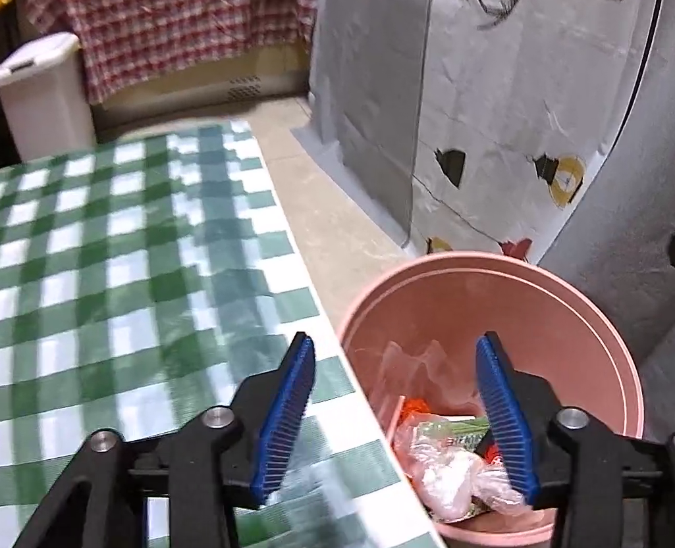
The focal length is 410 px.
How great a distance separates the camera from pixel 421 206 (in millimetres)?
655

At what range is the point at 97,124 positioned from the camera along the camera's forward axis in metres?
0.961

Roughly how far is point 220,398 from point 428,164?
1.624ft

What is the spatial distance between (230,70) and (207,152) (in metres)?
0.820

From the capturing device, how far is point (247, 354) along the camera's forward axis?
0.236m

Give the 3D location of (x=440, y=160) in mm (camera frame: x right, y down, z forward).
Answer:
(150, -167, 563)

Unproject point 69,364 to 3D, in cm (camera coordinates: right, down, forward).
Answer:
(-17.8, 6.2, 21.9)

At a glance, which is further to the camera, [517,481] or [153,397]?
[153,397]

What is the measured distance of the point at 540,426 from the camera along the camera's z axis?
7.3 centimetres

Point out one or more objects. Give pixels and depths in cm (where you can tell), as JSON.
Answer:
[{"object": "white lidded bin", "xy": [45, 99]}, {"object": "pink bin", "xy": [535, 283], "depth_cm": 34.5}, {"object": "green checked cloth", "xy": [68, 283], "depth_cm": 26.2}]

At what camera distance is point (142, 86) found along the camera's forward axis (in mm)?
946

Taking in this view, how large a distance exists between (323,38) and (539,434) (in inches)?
39.88

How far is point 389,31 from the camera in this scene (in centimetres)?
58.1

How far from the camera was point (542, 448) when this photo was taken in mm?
67

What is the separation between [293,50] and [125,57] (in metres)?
0.485

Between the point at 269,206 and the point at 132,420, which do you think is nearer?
the point at 132,420

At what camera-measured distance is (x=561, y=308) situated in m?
0.334

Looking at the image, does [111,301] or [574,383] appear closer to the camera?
[111,301]
